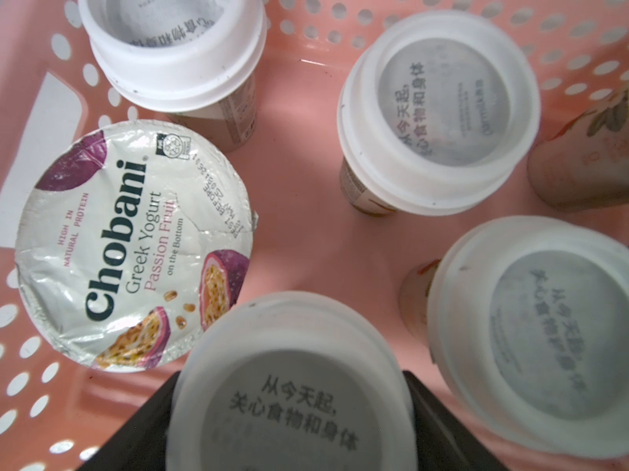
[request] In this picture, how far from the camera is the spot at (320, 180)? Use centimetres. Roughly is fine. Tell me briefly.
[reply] 17 cm from the camera.
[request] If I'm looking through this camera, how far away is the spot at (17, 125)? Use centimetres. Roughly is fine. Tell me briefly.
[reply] Around 8 cm.
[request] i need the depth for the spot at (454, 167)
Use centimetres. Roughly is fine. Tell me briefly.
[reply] About 10 cm.
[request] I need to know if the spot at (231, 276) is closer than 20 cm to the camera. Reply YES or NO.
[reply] YES
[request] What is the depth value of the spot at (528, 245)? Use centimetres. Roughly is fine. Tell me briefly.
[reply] Somewhere near 10 cm.
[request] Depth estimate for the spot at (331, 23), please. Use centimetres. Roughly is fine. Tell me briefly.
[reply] Approximately 15 cm.
